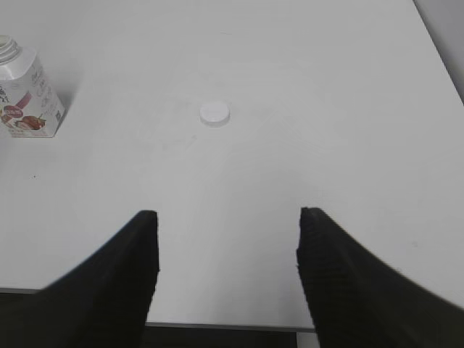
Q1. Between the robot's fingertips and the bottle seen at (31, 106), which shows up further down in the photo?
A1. In the photo, the robot's fingertips appear further down.

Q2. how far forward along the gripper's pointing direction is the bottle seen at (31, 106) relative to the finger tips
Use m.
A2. About 0.303 m, forward only.

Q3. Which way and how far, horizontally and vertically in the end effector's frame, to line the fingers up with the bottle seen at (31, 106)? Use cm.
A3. You'd move 22.0 cm left and 4.0 cm down.

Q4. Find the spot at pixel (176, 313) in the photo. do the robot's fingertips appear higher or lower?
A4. The robot's fingertips are higher in the photo.

